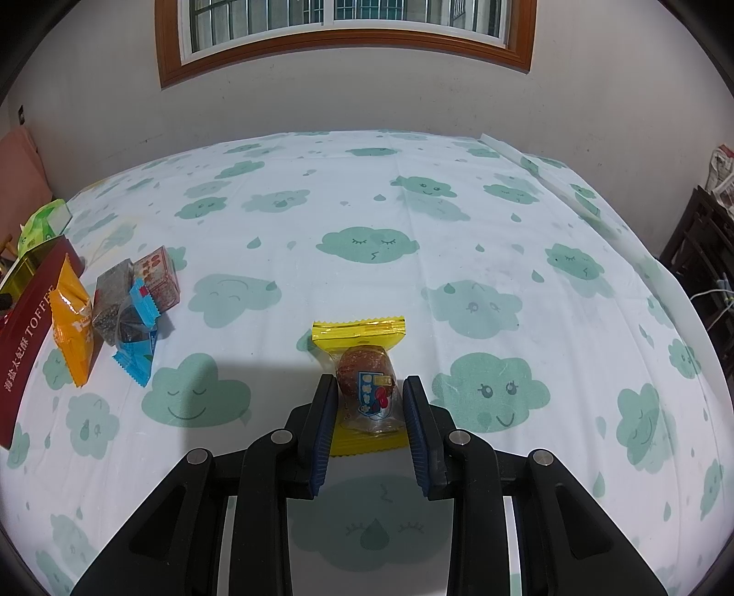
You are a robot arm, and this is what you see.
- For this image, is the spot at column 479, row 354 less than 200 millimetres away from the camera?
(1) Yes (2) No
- 1
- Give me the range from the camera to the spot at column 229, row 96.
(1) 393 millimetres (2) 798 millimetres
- 2
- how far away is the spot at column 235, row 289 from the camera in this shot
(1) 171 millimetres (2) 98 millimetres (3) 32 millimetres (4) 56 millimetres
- 1
